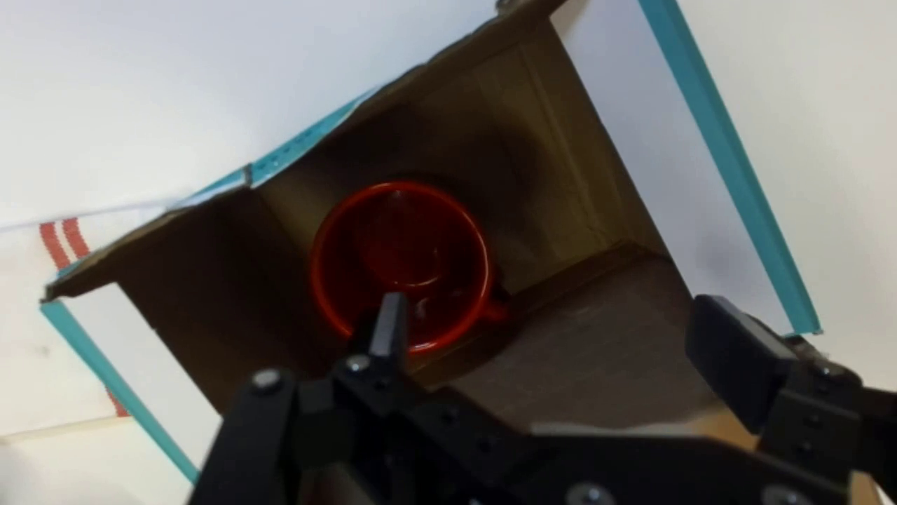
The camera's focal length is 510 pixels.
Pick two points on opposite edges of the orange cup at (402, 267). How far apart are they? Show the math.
True span ≈ 9.5 cm
Edges: (316, 303), (482, 235)
Span in pixels = √((482 − 316)² + (303 − 235)²) = 179 px
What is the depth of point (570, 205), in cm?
34.4
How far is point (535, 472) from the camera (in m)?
0.077
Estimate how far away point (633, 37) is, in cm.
16.8
